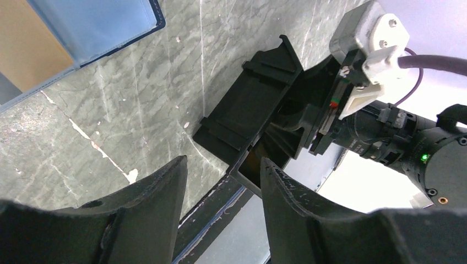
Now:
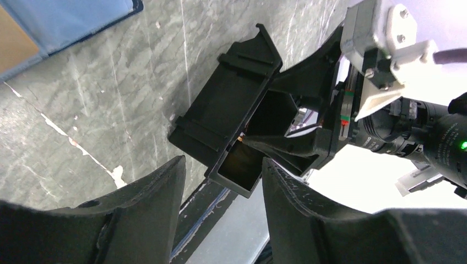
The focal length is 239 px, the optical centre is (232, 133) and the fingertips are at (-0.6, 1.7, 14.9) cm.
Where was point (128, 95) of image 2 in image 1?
[147, 104]
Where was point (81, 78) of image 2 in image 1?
[106, 87]
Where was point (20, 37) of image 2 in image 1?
[58, 52]
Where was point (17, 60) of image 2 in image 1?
[55, 71]
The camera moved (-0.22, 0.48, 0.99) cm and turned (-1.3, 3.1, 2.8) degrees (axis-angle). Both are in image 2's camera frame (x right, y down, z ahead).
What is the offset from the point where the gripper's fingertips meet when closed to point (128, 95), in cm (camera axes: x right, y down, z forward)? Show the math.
Match in image 1: (147, 104)
Lens distortion: small
Without the rotation = (147, 104) rotated by (1.3, -3.1, -2.8) degrees = (130, 102)
Shift in y = 102 - 95 = 7 px, too small to triangulate
Depth ≈ 21.4 cm
Right of the camera = (x - centre x) × depth / focal length = (128 - 232) × 21.4 / 239 = -9.3 cm
Down from the camera = (y - centre y) × depth / focal length = (95 - 133) × 21.4 / 239 = -3.4 cm
Offset = (right, down, depth) - fingertips = (-9.3, -3.4, 21.4) - (-0.6, 1.7, 14.9) = (-8.7, -5.1, 6.5) cm
Between the fingers? no
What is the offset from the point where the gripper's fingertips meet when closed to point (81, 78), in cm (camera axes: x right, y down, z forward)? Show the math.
Match in image 1: (106, 87)
Lens distortion: small
Without the rotation = (106, 87) rotated by (1.3, -3.1, -2.8) degrees = (86, 87)
Shift in y = 87 - 78 = 9 px, too small to triangulate
Depth ≈ 17.8 cm
Right of the camera ≈ -11.4 cm
Down from the camera ≈ -4.2 cm
Offset = (right, down, depth) - fingertips = (-11.4, -4.2, 17.8) - (-0.6, 1.7, 14.9) = (-10.8, -5.9, 2.9) cm
Between the fingers? no
